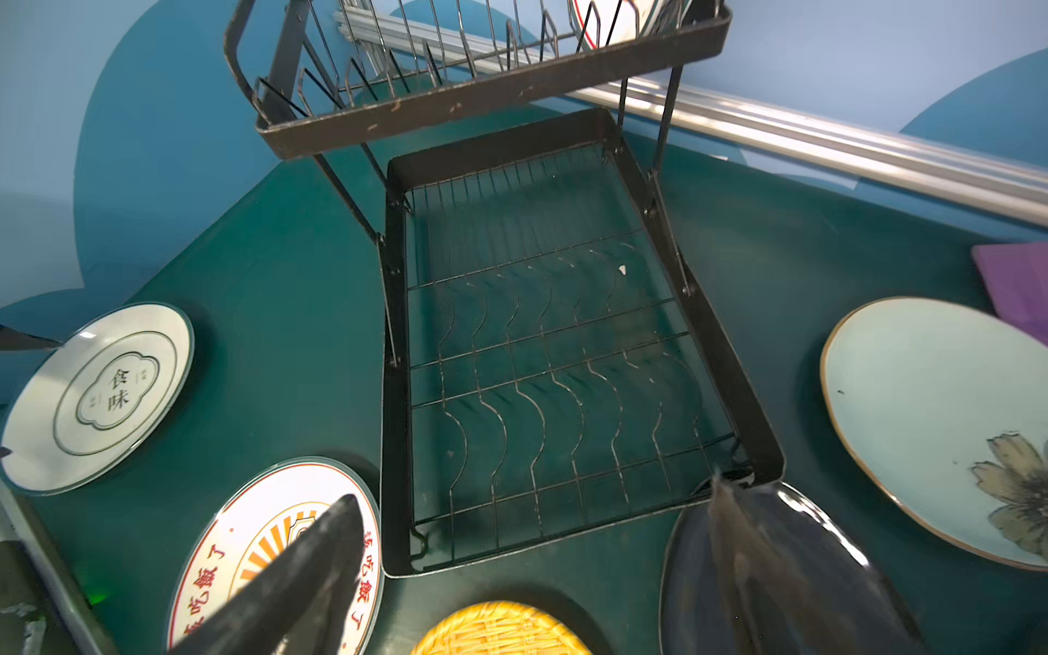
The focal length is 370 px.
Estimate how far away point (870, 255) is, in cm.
38.8
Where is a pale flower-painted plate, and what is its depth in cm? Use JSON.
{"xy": [918, 419], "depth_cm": 30.7}
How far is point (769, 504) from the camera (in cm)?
28.2
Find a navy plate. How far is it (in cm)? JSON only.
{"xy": [689, 572], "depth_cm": 26.6}
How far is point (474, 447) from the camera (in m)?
0.34
